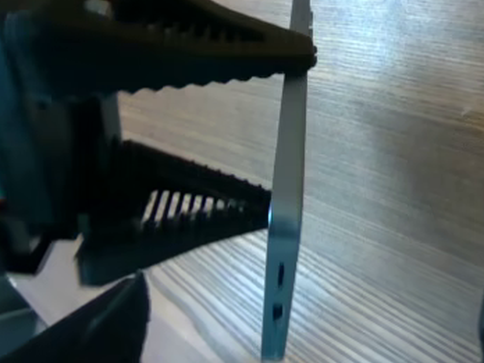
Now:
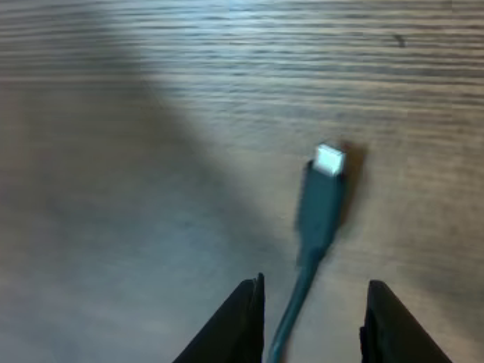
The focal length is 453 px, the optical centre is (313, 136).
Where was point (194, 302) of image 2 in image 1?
[475, 79]
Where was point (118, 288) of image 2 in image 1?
[422, 74]
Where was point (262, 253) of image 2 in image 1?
out of view
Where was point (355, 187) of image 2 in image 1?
out of view
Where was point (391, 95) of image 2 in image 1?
out of view
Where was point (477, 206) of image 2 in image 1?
out of view
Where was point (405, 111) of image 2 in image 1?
out of view
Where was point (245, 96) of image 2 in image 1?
out of view
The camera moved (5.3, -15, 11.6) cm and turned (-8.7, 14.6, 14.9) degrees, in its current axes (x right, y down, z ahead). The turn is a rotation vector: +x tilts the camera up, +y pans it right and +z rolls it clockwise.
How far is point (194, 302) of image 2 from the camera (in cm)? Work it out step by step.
In image 1: (475, 79)
Lens distortion: small
Without the rotation = (475, 79) rotated by (8.7, -14.6, -14.9) degrees = (329, -12)
Disparity in y = -12 − 302 = -314 px
Pixels from centre = -12 − 136 = -148 px
Depth = (focal length × move down − pixels from centre × move ahead) / disparity = (453 × (-15) − (-148) × 11.6) / (-314) = (-6795 − (-1716.8)) / (-314) = -5078.2 / (-314) = 16.2 cm
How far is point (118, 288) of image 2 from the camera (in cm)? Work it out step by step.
In image 1: (422, 74)
Lens distortion: small
Without the rotation = (422, 74) rotated by (8.7, -14.6, -14.9) degrees = (279, -7)
Disparity in y = -7 − 288 = -295 px
Pixels from centre = -7 − 136 = -143 px
Depth = (focal length × move down − pixels from centre × move ahead) / disparity = (453 × (-15) − (-143) × 11.6) / (-295) = (-6795 − (-1658.8)) / (-295) = -5136.2 / (-295) = 17.4 cm
